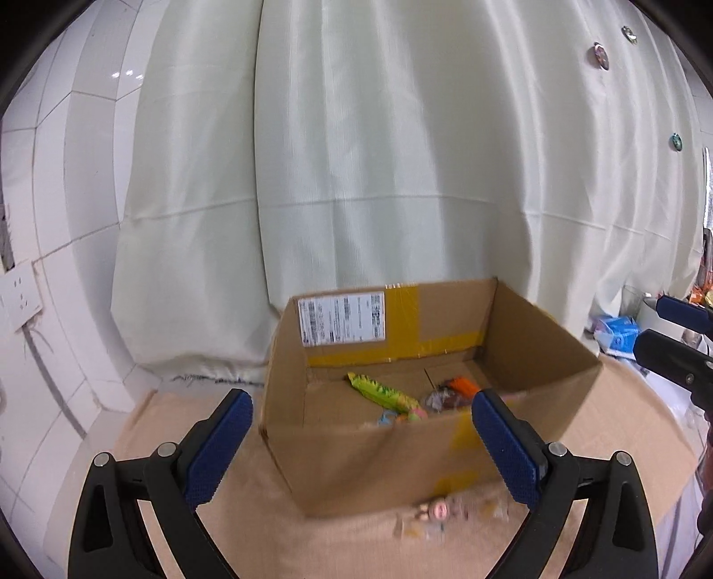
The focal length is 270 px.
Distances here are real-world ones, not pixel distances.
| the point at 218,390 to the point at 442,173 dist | 52.7 centimeters. |
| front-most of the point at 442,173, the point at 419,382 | The point at 442,173. |
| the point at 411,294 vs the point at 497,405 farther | The point at 411,294. |
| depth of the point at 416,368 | 46.6 centimeters. |
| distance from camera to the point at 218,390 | 44.2 centimeters. |
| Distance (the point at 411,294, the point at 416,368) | 13.8 centimeters. |
